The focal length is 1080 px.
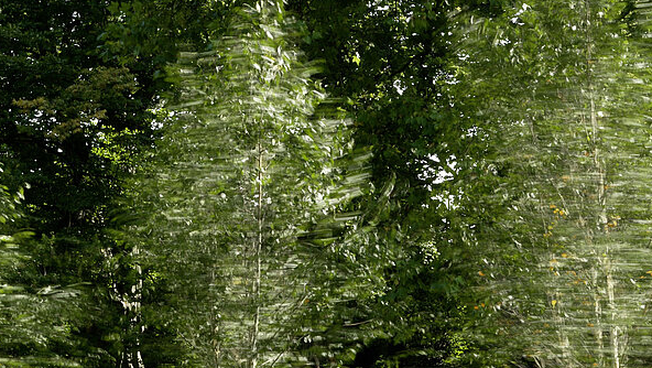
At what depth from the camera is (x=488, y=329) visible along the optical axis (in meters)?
10.3

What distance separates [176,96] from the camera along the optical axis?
37.2 ft

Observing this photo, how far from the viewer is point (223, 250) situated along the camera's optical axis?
33.3ft

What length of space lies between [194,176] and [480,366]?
3.46 meters

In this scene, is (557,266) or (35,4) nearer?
(557,266)

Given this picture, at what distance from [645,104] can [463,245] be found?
2.16m

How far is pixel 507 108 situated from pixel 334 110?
69.1 inches

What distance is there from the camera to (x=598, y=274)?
9.83m

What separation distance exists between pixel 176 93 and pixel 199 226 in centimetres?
199

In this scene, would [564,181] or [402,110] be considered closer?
[564,181]

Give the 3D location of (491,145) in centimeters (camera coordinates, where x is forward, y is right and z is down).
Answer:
(1034, 157, -36)

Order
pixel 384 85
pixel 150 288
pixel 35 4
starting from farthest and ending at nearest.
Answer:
pixel 35 4 → pixel 384 85 → pixel 150 288

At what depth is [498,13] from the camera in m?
12.4

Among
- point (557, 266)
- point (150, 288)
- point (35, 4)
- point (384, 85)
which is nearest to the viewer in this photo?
point (557, 266)

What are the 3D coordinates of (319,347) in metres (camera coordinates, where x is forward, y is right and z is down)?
(10.52, -0.06, 1.60)

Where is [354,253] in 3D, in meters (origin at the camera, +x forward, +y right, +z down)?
(10.27, 0.26, 0.67)

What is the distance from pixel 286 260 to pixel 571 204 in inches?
105

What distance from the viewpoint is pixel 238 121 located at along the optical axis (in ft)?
32.7

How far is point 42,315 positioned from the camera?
416 inches

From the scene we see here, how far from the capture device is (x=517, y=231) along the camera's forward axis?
10.3 meters

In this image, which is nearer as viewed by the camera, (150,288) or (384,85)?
(150,288)

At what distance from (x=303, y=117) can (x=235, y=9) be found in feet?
9.68

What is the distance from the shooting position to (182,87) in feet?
35.0
